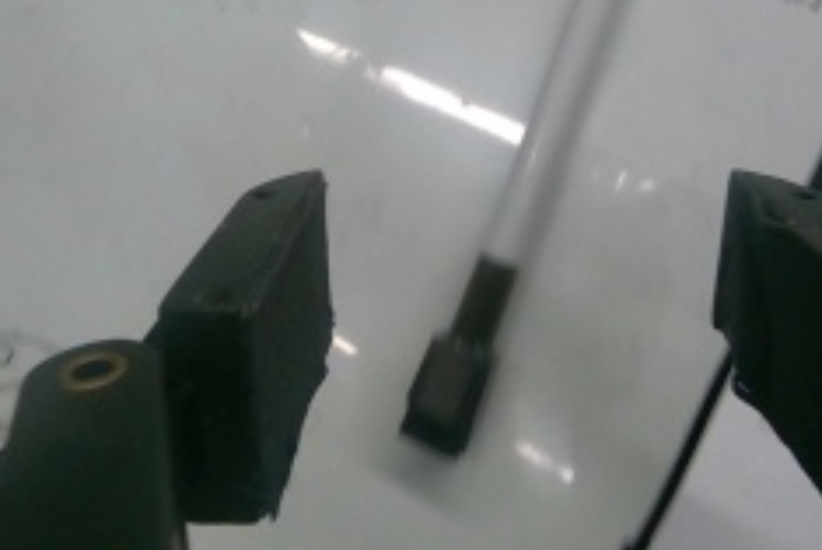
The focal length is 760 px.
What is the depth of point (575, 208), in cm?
17.6
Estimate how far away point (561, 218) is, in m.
0.18
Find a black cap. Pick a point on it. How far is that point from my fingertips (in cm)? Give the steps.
Where the fingertips would meet: pixel (517, 229), depth ≈ 11.2 cm
Black cap: pixel (449, 390), depth ≈ 17.1 cm
Forward = object depth - fingertip depth = 17.1 - 11.2 = 5.9 cm
Right of the fingertips ≈ -1.0 cm
Down from the fingertips ≈ 4.0 cm
Total distance = √(forward² + right² + down²) = √(5.9² + (-1.0)² + 4.0²) = 7.2 cm
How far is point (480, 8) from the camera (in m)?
0.19
